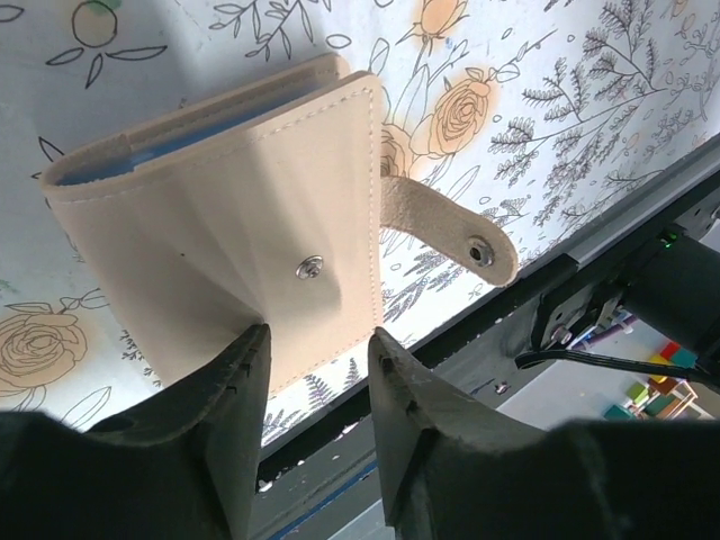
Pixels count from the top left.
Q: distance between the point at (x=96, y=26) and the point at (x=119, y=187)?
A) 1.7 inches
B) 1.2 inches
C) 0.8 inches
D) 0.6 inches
B) 1.2 inches
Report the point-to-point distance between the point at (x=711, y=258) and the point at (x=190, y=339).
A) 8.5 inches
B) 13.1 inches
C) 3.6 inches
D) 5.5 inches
B) 13.1 inches
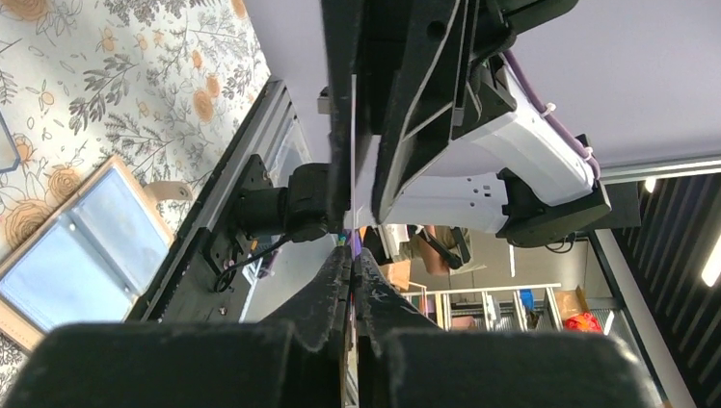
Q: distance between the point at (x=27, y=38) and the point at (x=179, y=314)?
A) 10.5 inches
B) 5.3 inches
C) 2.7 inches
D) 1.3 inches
A) 10.5 inches
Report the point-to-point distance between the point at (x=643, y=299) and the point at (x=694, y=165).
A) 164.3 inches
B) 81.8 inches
A) 164.3 inches
